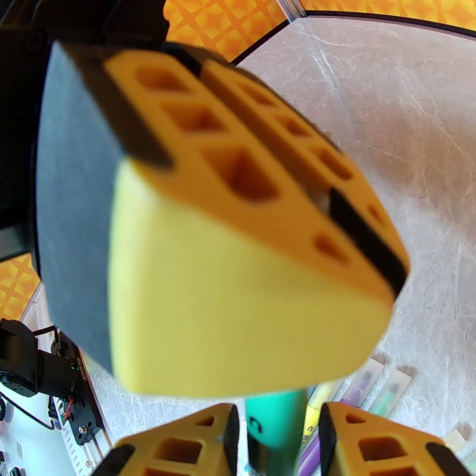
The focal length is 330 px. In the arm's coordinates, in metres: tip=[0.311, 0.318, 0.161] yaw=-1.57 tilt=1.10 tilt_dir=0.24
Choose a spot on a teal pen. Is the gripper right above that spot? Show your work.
Teal pen: pixel (272, 432)
Where the gripper would land: (278, 407)
Offset right in the image ≈ 0.003 m
Offset up in the image ≈ -0.008 m
Image right, in the arm's axes = (cos(yaw), sin(yaw)) = (cos(-1.57), sin(-1.57)) = (0.001, -1.000)
Image up, in the arm's axes = (-sin(yaw), cos(yaw)) = (1.000, 0.001)
Move = offset right × image right + offset up × image up = 0.003 × (0.001, -1.000) + (-0.008) × (1.000, 0.001) = (-0.008, -0.003) m
Goal = tip + move = (0.311, 0.318) + (-0.008, -0.003) = (0.303, 0.315) m
Distance to move = √((-0.008)² + (-0.003)²) = 0.009 m
Lined up (within 0.02 m)? 0.009 < 0.02, so yes
